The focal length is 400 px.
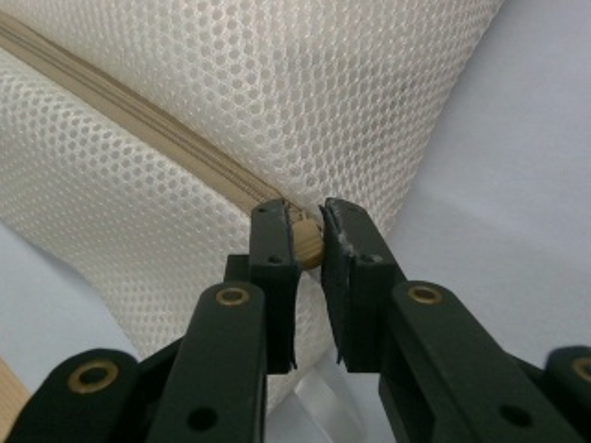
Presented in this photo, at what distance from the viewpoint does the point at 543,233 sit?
0.481 ft

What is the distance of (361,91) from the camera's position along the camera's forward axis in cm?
11.5

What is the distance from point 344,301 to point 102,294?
0.13m

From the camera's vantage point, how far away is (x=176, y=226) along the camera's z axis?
12.7cm

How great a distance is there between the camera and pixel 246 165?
117 millimetres

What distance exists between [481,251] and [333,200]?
0.252 ft

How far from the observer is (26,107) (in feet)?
0.47

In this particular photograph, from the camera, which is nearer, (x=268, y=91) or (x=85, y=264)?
(x=268, y=91)

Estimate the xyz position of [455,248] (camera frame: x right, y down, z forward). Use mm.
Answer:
(60, 10, 153)

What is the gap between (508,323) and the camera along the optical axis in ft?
0.46

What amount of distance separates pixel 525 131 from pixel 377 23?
3.46 inches

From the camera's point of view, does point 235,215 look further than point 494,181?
No

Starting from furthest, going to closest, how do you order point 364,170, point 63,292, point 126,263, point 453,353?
point 63,292
point 126,263
point 364,170
point 453,353

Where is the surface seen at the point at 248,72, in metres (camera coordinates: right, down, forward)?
(-0.012, -0.039, 0.105)

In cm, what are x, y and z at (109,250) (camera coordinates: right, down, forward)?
(-7.5, 1.1, 15.9)

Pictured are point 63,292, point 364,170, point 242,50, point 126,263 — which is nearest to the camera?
point 242,50

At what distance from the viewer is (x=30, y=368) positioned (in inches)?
7.07

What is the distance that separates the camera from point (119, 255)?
0.16 metres

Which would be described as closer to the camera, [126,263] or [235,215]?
[235,215]

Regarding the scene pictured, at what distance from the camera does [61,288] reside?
0.19 m

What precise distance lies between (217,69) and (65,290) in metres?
0.14

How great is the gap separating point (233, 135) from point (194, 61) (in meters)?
0.02
